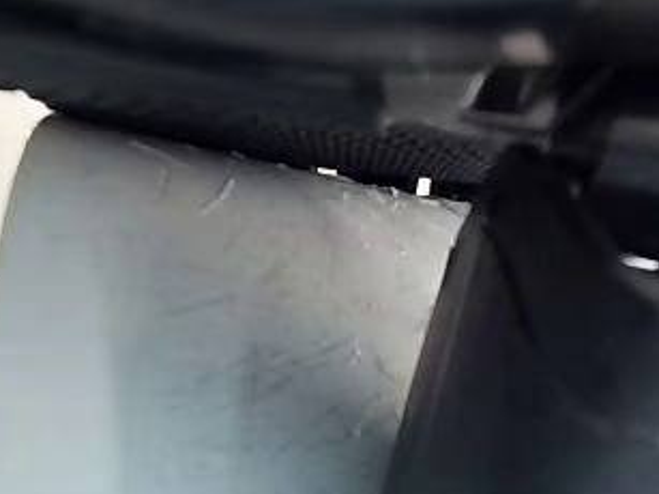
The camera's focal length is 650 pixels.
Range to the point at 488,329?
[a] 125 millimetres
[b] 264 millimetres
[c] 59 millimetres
[c] 59 millimetres
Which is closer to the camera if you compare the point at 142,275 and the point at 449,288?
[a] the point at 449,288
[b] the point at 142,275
[a] the point at 449,288
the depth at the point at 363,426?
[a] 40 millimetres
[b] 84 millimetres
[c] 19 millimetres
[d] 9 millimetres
[b] 84 millimetres
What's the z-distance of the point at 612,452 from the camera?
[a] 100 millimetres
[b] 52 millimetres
[b] 52 millimetres
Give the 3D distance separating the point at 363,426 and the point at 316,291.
19 millimetres
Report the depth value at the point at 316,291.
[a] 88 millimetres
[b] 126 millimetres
[a] 88 millimetres
